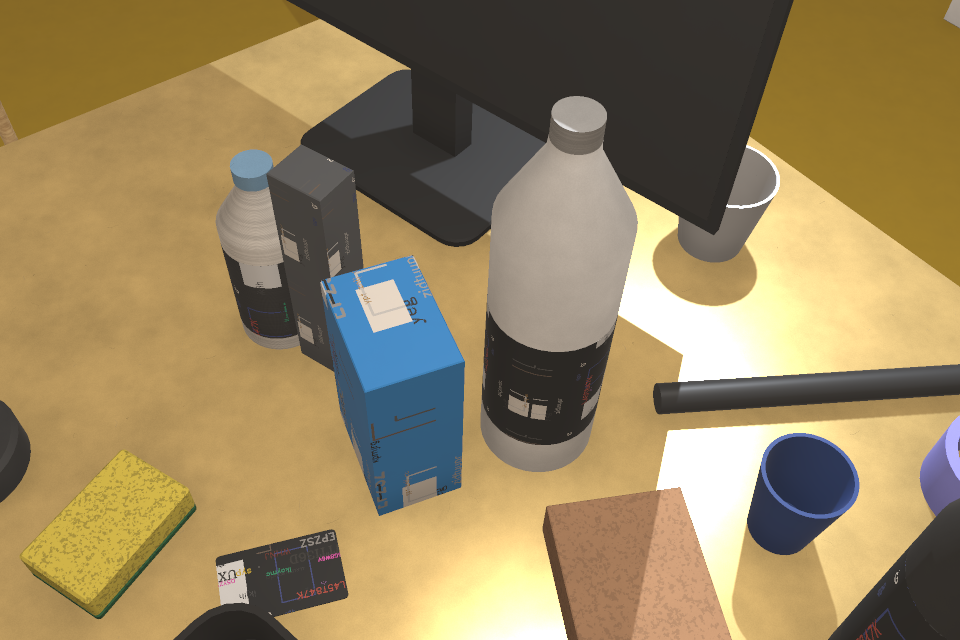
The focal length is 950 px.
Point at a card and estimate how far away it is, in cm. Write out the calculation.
Location: (284, 574)
Opposite edges: (219, 593), (341, 563)
Size in pixels = √((341 − 219)² + (593 − 563)²) = 126 px
Actual size ≈ 8.6 cm
Depth = focal length × actual size ÷ size in pixels = 950 × 8.6 ÷ 126 = 64.8 cm
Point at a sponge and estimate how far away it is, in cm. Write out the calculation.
Location: (109, 533)
Opposite edges: (73, 499), (148, 564)
Size in pixels = √((148 − 73)² + (564 − 499)²) = 99 px
Actual size ≈ 7.0 cm
Depth = focal length × actual size ÷ size in pixels = 950 × 7.0 ÷ 99 = 67.2 cm
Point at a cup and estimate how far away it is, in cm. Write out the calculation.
Location: (803, 486)
Opposite edges: (748, 528), (840, 450)
Size in pixels = √((840 − 748)² + (528 − 450)²) = 121 px
Actual size ≈ 8.8 cm
Depth = focal length × actual size ÷ size in pixels = 950 × 8.8 ÷ 121 = 69.1 cm
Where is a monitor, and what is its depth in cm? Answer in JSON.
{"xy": [530, 60], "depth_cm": 76.7}
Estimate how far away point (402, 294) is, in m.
0.62
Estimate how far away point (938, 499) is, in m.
0.71
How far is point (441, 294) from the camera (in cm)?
83.5
